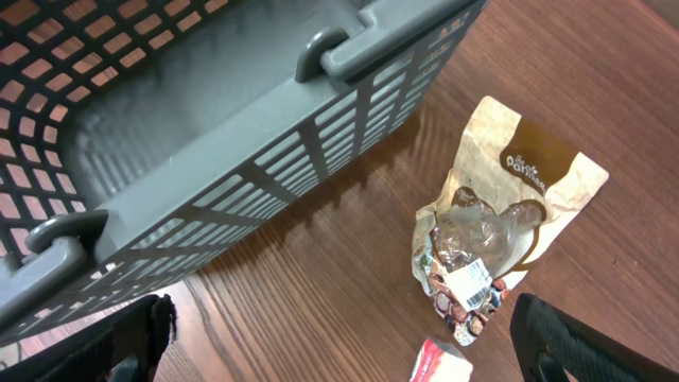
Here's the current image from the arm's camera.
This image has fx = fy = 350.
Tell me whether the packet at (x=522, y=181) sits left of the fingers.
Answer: no
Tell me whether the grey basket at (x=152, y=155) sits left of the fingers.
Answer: yes
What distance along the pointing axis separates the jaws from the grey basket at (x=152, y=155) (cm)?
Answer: 28.1
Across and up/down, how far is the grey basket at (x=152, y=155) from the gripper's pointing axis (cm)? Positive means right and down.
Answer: -20.4, 5.6
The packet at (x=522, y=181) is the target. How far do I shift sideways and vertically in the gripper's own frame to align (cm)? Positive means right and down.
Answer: 17.8, 6.6
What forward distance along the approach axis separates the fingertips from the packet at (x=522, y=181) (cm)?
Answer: 23.4
